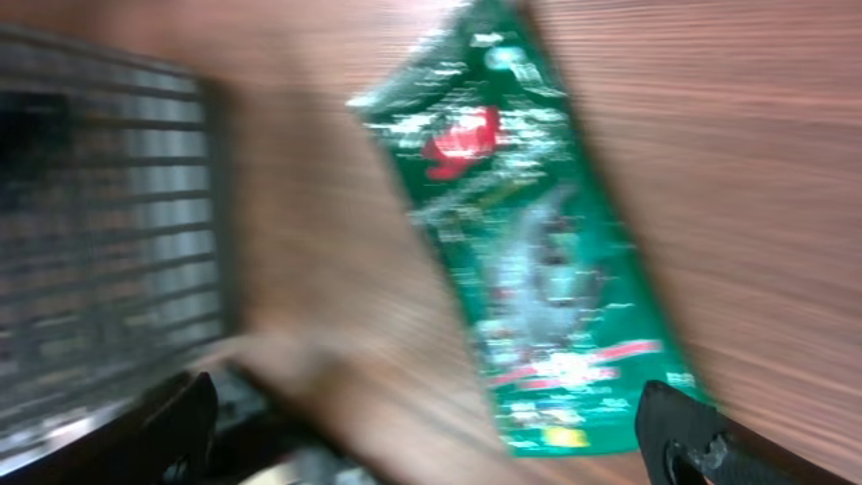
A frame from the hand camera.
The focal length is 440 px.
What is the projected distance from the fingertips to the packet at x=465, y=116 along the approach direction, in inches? 8.6 in
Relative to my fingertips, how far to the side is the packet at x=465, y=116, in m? right by 0.023 m
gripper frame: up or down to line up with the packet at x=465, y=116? up
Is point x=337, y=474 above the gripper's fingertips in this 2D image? no
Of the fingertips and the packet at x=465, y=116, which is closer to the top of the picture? the packet at x=465, y=116
